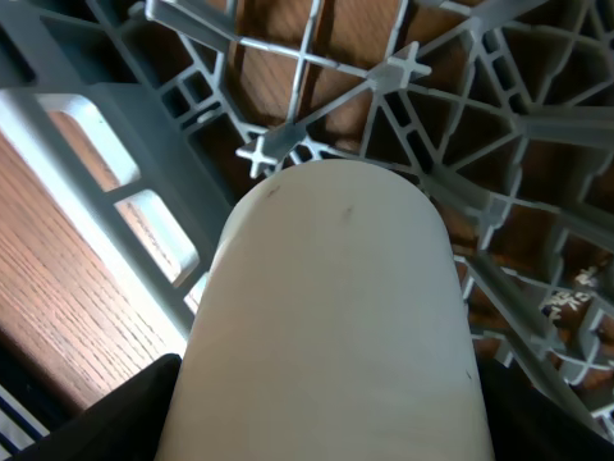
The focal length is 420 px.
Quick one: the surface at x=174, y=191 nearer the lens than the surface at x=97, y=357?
Yes.
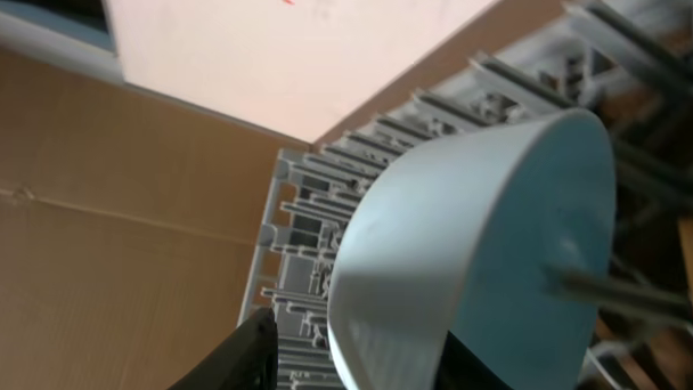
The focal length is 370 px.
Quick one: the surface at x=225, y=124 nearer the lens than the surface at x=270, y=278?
No.
